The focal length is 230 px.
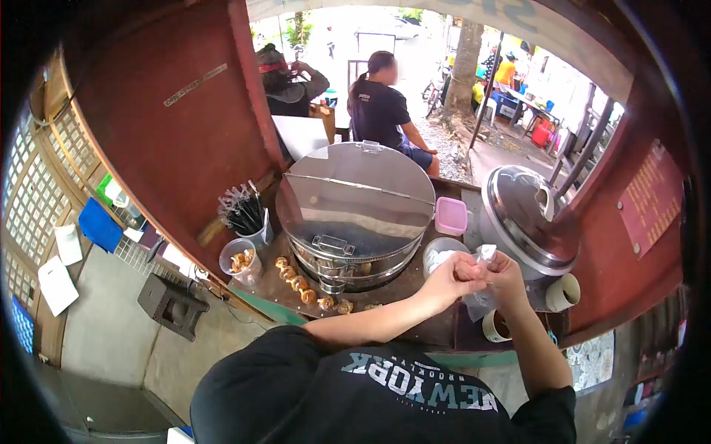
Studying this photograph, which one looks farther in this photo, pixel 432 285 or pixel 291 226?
pixel 291 226

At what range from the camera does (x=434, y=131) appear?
307.9cm

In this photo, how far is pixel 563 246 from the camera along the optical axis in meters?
0.49

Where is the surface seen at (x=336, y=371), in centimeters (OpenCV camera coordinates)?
(-1.9, 15.6, 22.3)

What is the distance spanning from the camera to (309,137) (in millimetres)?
711

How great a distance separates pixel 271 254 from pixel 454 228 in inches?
23.55

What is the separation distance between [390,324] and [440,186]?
26.05 inches

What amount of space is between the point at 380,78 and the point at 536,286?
1465 mm

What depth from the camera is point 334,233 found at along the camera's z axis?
0.48m

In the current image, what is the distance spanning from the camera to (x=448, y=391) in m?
0.22

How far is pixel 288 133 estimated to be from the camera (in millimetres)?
725

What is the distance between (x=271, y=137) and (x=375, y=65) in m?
0.97

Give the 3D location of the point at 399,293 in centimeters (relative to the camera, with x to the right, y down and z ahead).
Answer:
(12.8, 16.8, 61.7)

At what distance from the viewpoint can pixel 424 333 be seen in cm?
55.6

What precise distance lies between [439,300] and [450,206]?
19.26 inches

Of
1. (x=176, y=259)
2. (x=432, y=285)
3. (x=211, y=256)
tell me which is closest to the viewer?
(x=432, y=285)

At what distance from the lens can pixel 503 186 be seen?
0.58 m

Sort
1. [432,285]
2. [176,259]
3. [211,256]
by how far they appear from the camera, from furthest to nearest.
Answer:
1. [176,259]
2. [211,256]
3. [432,285]

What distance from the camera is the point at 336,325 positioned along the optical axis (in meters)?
0.36

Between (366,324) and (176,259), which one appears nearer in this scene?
(366,324)

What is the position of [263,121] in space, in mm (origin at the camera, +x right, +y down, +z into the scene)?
(-293, -365, 636)

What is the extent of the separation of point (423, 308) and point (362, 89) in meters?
1.42
